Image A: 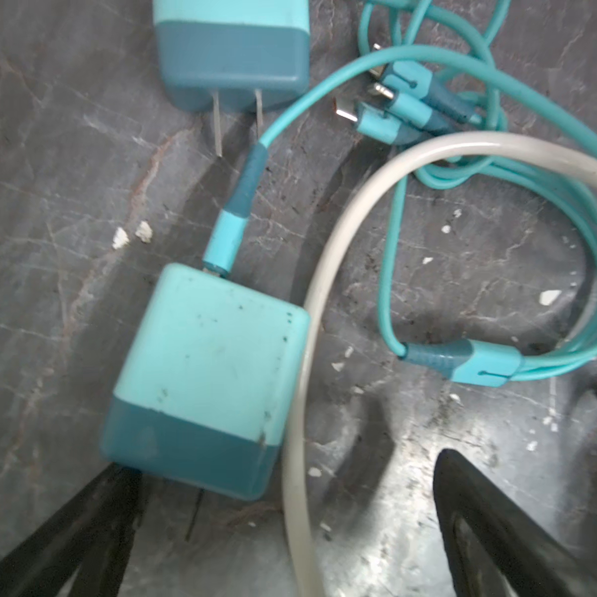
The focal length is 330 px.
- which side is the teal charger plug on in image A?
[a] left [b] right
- a
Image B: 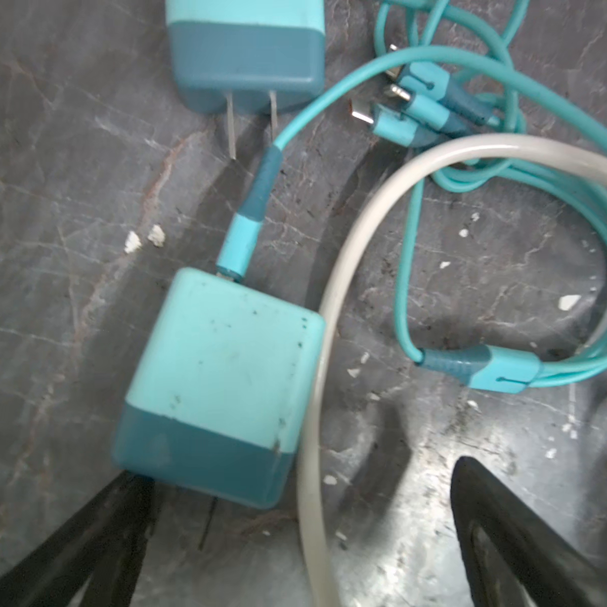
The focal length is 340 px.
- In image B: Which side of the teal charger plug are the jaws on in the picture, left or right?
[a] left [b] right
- b
